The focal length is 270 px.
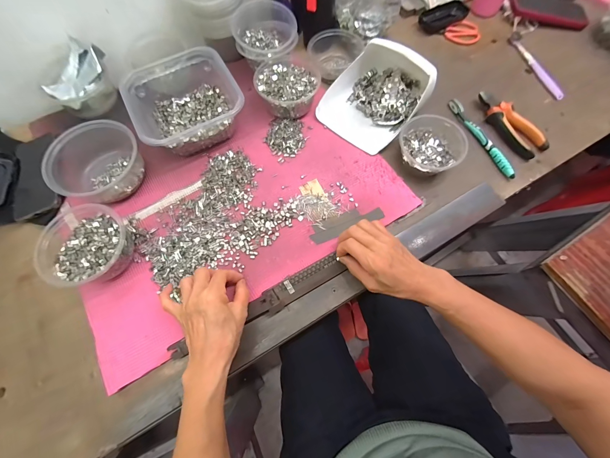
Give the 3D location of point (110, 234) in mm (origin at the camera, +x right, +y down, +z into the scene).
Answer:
(-272, 8, 375)

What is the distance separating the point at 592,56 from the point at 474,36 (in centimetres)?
25.6

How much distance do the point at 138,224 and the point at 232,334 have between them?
0.255 meters

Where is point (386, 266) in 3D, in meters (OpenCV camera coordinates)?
(0.102, 0.047, 0.336)

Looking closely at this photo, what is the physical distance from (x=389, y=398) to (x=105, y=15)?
2.918 feet

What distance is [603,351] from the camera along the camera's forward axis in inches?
17.24

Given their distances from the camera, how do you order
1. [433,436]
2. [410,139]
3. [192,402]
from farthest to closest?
[410,139] > [433,436] > [192,402]

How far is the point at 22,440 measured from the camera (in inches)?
13.32

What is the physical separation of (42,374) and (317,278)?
15.71 inches

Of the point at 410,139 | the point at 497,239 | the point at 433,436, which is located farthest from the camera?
the point at 497,239

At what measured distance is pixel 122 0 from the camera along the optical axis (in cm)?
48.8

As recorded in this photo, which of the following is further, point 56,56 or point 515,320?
point 56,56

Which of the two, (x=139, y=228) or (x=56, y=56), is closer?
(x=139, y=228)

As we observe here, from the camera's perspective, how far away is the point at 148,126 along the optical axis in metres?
0.437

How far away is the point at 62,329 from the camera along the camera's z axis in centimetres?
38.7

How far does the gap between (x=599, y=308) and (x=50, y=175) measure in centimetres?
86.9

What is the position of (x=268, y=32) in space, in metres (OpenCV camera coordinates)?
(-0.071, -0.382, 0.521)

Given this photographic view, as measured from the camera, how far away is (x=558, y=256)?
45.0 cm

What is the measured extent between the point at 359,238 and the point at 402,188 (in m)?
0.158

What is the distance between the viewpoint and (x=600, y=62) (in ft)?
1.883

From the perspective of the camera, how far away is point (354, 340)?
1.039 metres

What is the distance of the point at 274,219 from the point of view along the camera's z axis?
0.433 m

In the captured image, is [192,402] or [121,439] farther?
[121,439]
